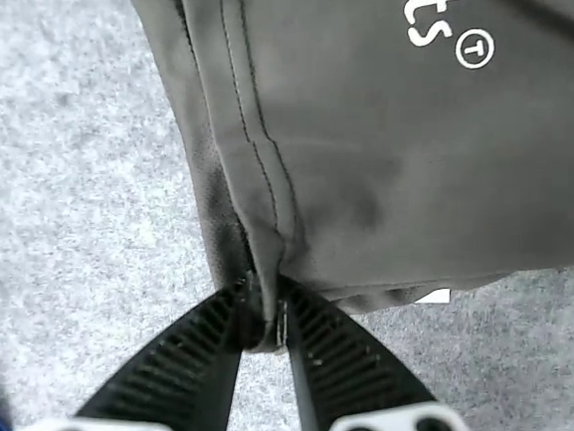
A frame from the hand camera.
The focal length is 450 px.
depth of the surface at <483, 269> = 154 millimetres.
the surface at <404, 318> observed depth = 184 millimetres.
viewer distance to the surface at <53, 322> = 186 millimetres.
